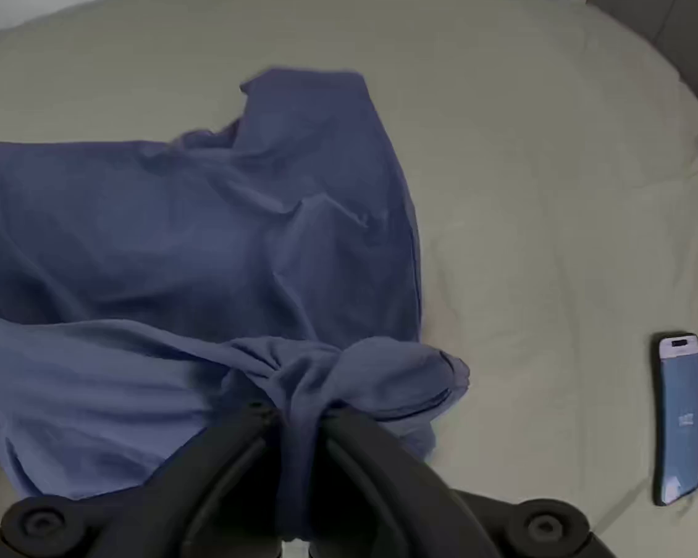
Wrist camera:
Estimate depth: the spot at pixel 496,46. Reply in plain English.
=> Roughly 0.418 meters.
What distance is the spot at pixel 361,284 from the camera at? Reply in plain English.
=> It's about 0.239 meters away.
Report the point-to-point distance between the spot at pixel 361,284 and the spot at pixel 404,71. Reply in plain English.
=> Estimated: 0.284 meters.
